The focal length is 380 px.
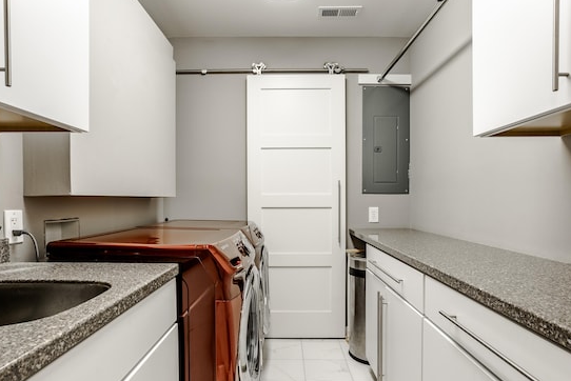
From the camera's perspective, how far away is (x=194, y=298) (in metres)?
1.43

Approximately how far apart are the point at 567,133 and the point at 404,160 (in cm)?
178

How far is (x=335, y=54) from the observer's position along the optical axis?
3185mm

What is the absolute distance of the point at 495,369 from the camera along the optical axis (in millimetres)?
950

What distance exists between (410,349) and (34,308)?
1413 mm

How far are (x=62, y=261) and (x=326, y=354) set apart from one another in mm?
1975

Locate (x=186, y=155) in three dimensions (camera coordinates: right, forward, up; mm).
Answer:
(-818, 3171, 292)

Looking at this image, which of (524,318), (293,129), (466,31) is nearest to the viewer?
(524,318)

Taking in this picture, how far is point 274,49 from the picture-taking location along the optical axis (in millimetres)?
3180

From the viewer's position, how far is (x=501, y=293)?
0.97 m

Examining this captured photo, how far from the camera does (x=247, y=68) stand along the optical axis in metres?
3.15

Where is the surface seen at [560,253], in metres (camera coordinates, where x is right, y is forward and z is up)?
(1.03, 1.44, -0.24)

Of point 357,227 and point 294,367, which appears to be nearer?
point 294,367

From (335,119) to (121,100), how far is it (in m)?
1.73

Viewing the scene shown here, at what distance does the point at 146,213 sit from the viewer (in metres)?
2.86

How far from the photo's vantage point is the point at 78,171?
149 cm

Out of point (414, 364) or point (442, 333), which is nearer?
point (442, 333)

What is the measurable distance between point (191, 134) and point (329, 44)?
1.36 m

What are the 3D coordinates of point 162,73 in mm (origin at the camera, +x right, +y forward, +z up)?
(-799, 2491, 764)

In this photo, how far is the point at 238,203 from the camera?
125 inches

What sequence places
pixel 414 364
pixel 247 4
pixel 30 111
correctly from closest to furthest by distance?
pixel 30 111 → pixel 414 364 → pixel 247 4

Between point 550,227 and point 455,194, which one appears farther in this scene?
point 455,194

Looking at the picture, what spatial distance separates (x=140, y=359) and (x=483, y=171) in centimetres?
181
